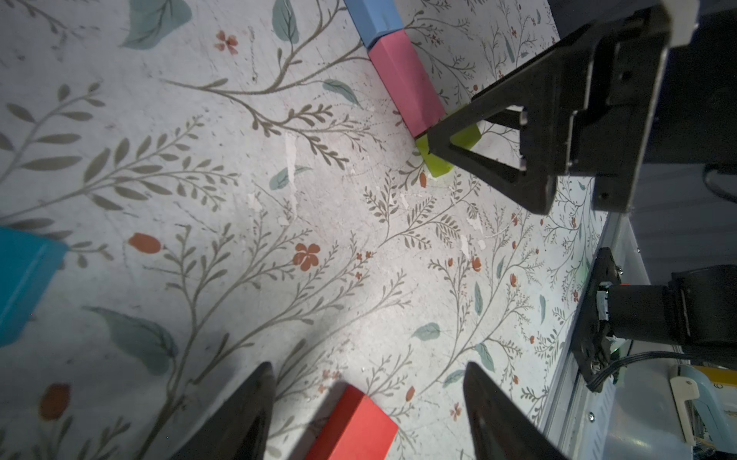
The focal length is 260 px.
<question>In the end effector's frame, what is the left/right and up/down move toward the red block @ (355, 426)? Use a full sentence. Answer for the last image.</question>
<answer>Getting the TCP in line with the red block @ (355, 426) takes 0.6 cm to the left and 3.9 cm down.</answer>
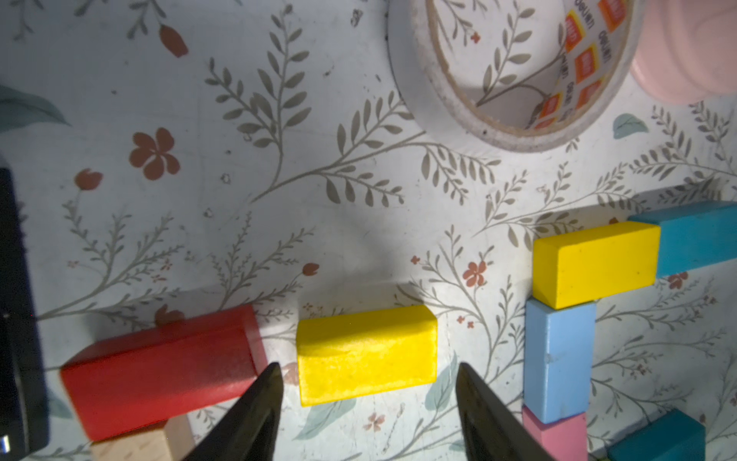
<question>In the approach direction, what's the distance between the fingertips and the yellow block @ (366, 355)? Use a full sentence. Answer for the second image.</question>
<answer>Ignoring sideways offset, the yellow block @ (366, 355) is ahead of the fingertips along the gripper's pointing direction by 1.0 cm.</answer>
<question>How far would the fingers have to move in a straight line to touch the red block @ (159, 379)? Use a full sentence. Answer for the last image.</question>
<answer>Distance from the claw tips to the red block @ (159, 379) is estimated at 7.5 cm.</answer>
